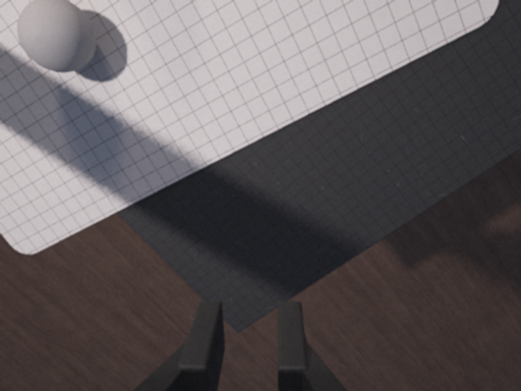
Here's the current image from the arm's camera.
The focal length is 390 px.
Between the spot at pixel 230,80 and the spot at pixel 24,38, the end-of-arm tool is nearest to the spot at pixel 230,80.
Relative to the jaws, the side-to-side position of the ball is 12 cm to the left.
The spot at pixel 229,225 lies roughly 17 cm from the fingertips.
